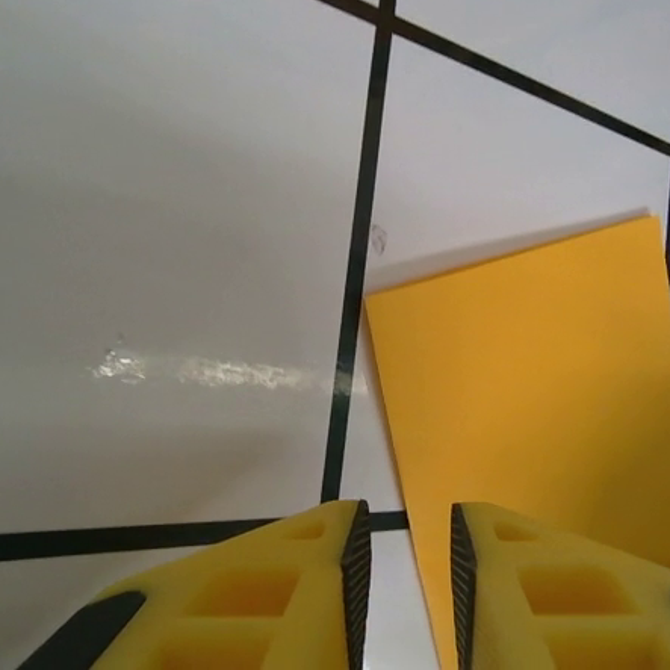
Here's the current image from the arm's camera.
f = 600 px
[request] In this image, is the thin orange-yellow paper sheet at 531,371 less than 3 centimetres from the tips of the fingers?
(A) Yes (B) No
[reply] B
